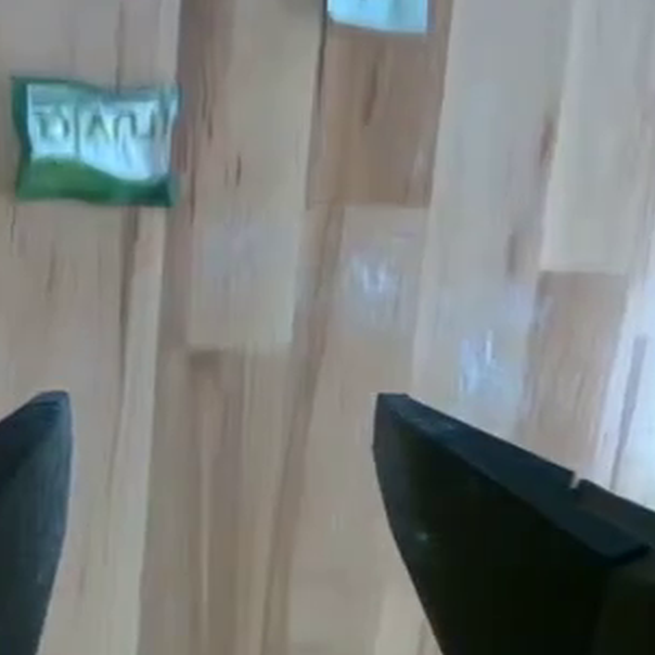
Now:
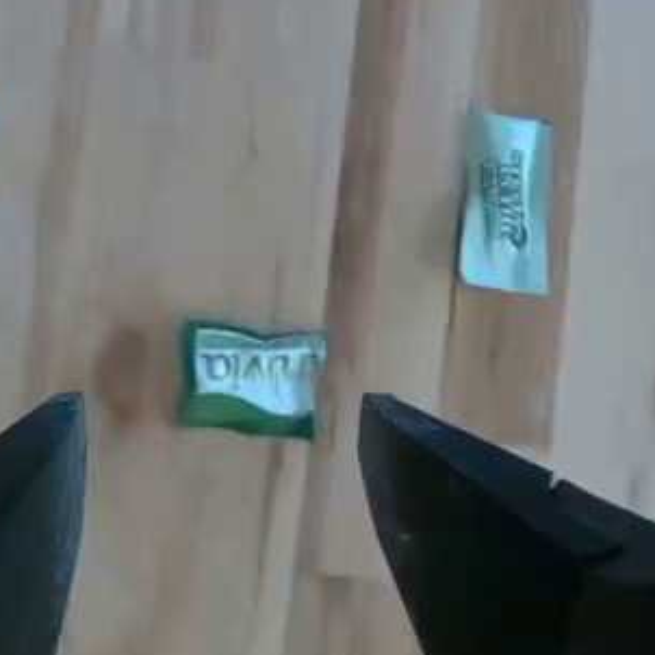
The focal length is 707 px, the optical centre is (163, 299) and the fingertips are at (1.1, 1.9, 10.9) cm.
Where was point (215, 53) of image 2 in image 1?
out of view
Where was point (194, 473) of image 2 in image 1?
[38, 251]
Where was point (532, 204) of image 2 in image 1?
out of view
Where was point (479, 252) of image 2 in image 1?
out of view
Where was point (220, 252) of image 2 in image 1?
out of view
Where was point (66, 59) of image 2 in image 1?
out of view
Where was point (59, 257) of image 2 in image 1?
out of view
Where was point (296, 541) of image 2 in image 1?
[158, 317]
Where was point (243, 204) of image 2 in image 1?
out of view
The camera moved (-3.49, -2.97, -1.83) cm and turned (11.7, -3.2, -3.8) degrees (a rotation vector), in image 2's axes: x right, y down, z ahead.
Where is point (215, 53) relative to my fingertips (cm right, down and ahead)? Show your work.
Same point in image 1: out of view, so can't triangulate
Depth by eye ≈ 23.6 cm
Right of the camera = (x - centre x) * depth / focal length = (215 - 163) * 23.6 / 707 = 1.7 cm
Down from the camera = (y - centre y) * depth / focal length = (53 - 299) * 23.6 / 707 = -8.2 cm
Offset = (right, down, depth) - fingertips = (1.7, -8.2, 23.6) - (1.1, 1.9, 10.9) = (0.6, -10.1, 12.7) cm
Would closing now pinch that exact spot? no
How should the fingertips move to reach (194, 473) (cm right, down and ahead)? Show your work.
Same point in image 1: (38, 251)
Lens distortion: small
Corrected for the turn = (38, 251) rotated by (-11.7, 3.2, 3.8) degrees = (76, 389)
Parallax in x = 76 - 194 = -118 px
Pixels from centre = 76 - 163 = -87 px
Depth = (focal length * move right - pixels from centre * move ahead) / parallax = (707 * (-3.49) - (-87) * (-1.83)) / (-118) = (-2467.43 - 159.21) / (-118) = -2626.64 / (-118) = 22.3 cm
Right of the camera = (x - centre x) * depth / focal length = (194 - 163) * 22.3 / 707 = 1.0 cm
Down from the camera = (y - centre y) * depth / focal length = (473 - 299) * 22.3 / 707 = 5.5 cm
Offset = (right, down, depth) - fingertips = (1.0, 5.5, 22.3) - (1.1, 1.9, 10.9) = (-0.1, 3.6, 11.4) cm
Would closing now pinch that exact spot? no
